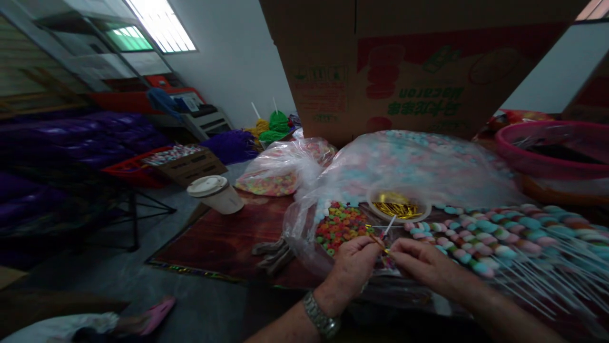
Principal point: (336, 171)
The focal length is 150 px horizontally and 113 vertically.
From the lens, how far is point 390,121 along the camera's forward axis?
0.60 metres

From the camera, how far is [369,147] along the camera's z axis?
20.42 inches

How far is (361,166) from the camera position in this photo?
50.7 cm

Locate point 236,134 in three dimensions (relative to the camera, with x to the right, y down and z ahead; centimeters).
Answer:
(-124.4, -61.4, 190.0)

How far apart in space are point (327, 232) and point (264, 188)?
0.31 meters

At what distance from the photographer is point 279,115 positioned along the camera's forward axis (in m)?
1.80

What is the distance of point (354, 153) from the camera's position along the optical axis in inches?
20.24

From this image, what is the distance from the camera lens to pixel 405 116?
567mm

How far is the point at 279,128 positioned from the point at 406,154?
5.507 ft

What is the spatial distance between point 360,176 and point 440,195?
244mm

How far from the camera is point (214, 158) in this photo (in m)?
1.55

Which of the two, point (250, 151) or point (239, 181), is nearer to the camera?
point (239, 181)

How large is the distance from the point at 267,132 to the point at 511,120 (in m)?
2.04

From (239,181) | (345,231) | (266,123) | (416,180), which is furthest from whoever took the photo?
(266,123)

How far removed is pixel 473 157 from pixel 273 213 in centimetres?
65.6

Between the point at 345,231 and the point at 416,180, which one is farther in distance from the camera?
the point at 416,180

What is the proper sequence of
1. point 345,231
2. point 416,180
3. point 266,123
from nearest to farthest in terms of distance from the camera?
point 345,231 → point 416,180 → point 266,123

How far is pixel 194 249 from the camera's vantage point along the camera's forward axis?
367 millimetres

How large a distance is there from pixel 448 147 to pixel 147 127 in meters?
2.59

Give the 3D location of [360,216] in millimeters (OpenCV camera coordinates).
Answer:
(68, 169, 428)

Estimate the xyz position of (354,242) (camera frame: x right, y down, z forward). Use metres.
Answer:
(0.030, 0.154, 0.250)

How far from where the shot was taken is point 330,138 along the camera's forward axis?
2.361 feet

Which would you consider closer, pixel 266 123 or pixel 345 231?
pixel 345 231
